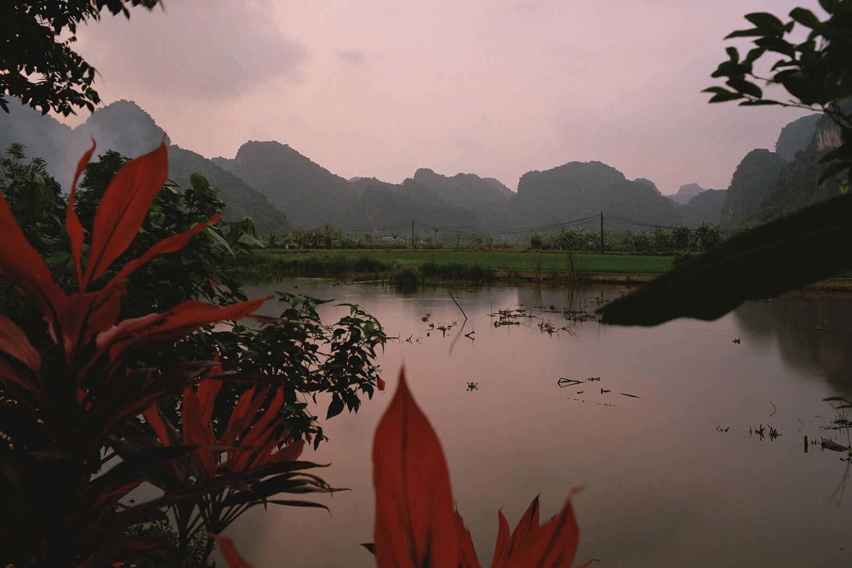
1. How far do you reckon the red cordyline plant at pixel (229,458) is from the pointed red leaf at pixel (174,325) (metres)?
0.314 m
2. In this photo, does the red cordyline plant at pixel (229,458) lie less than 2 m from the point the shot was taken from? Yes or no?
Yes
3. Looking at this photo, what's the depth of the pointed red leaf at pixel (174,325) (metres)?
1.127 m
